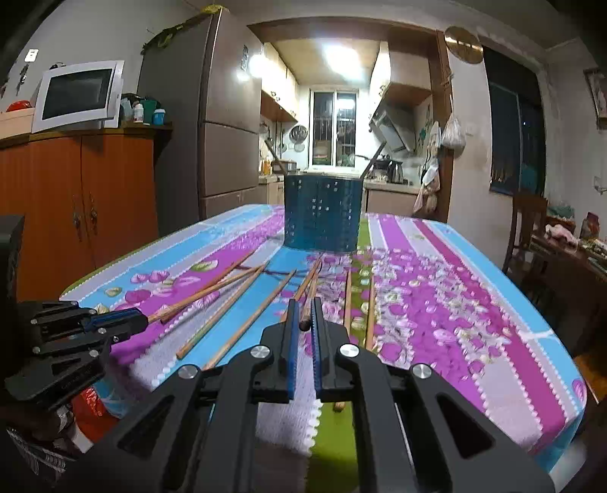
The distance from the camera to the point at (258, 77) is 1.168 metres.
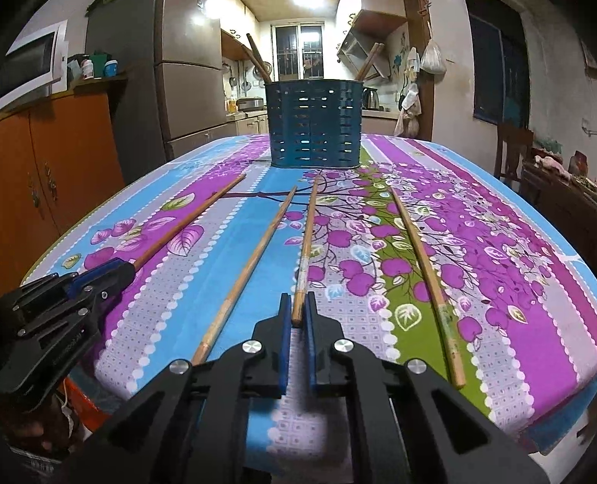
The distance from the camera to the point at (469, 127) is 1.192 metres.
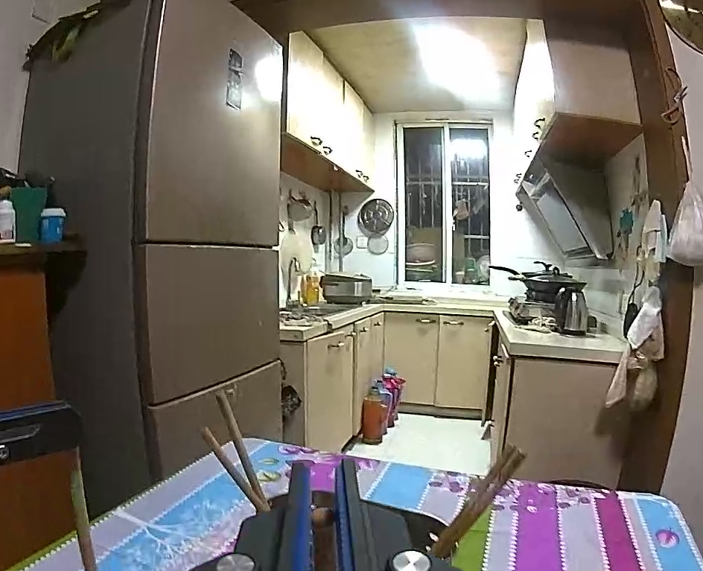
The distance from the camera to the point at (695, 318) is 1.141 metres.
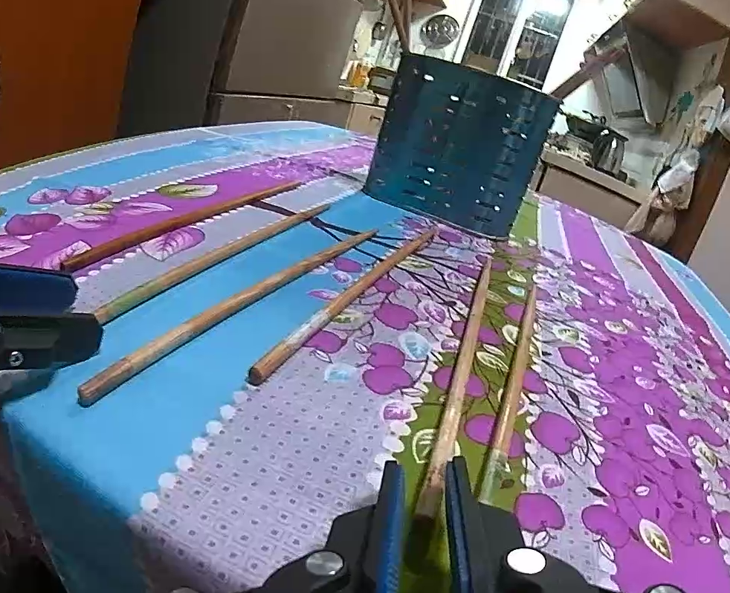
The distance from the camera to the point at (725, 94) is 1.156 metres.
